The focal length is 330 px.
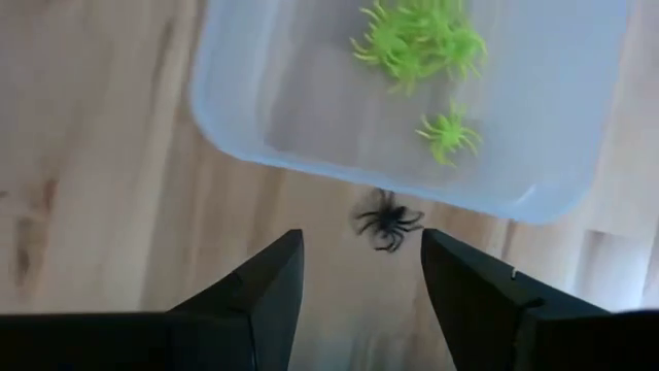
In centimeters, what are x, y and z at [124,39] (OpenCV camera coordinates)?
(-9.7, -6.6, 15.1)

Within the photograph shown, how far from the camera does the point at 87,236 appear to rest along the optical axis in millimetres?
151

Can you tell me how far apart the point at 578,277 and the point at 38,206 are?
0.897 feet

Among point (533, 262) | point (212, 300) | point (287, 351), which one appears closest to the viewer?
point (212, 300)

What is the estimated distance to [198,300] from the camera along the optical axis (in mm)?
62

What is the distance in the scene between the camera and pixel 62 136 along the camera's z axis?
148mm

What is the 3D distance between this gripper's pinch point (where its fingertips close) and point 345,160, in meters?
0.065

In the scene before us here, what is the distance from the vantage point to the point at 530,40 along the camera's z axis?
0.177 meters

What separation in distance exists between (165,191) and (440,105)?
140 millimetres

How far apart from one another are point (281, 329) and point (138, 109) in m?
0.128

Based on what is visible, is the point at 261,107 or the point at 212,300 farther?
the point at 261,107

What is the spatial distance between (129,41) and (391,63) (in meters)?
0.122

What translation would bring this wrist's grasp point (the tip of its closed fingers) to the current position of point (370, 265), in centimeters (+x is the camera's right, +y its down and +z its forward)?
(0.7, 2.2, 6.0)

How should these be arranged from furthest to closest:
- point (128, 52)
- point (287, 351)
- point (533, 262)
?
1. point (533, 262)
2. point (128, 52)
3. point (287, 351)

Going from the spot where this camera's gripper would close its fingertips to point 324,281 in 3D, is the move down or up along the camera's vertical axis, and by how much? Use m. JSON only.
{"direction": "down", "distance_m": 0.029}

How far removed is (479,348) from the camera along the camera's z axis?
72mm

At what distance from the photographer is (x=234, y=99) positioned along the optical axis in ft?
0.518

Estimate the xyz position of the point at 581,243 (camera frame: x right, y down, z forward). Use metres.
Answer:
(0.136, 0.032, 0.184)

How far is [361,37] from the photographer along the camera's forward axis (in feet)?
0.537

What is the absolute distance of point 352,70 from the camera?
0.539ft

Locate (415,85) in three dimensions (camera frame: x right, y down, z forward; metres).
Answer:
(0.040, -0.050, 0.168)

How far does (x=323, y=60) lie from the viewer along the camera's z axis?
162mm

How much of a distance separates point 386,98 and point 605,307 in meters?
0.171

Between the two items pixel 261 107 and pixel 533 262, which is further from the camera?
pixel 533 262

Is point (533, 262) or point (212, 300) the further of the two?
point (533, 262)

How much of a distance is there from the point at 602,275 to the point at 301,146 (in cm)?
18.2

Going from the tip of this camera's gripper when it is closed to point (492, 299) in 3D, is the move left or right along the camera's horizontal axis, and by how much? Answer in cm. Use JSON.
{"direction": "right", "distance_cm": 2.1}
